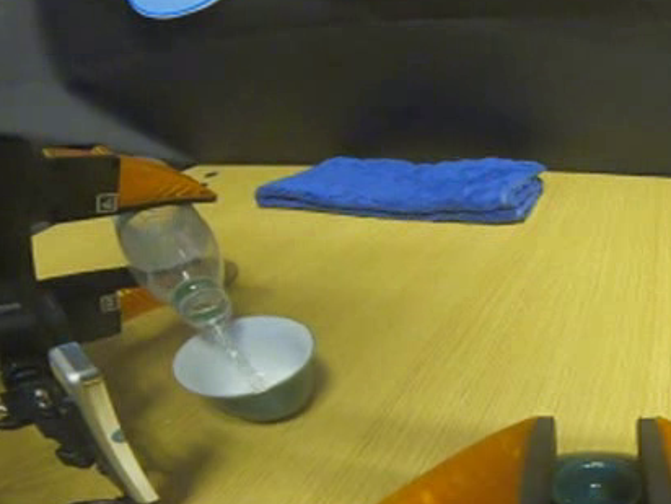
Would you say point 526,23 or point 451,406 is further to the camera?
point 526,23

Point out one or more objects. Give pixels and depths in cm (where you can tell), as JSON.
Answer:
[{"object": "bottle", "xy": [176, 266]}, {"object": "folded blue towel", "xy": [403, 186], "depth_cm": 55.6}]

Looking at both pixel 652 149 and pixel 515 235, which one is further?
pixel 652 149

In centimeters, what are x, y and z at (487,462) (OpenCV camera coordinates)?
(3.3, 6.0, 11.0)

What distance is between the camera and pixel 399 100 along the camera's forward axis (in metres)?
0.62

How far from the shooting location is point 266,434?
0.849 ft

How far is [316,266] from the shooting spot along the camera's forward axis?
0.45 metres

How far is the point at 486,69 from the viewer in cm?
52.8

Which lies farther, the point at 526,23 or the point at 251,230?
the point at 251,230

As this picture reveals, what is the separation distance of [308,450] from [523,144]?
0.49 m

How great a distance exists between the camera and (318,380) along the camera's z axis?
293mm

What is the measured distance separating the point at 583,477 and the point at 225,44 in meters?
0.80

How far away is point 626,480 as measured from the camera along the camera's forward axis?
0.314 feet

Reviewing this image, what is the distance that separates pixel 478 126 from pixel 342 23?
248 mm

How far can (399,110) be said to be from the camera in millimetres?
628

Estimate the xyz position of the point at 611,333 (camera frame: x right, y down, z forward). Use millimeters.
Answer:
(164, 58, 260)

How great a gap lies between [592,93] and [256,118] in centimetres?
52.5

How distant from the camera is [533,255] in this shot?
0.38 meters
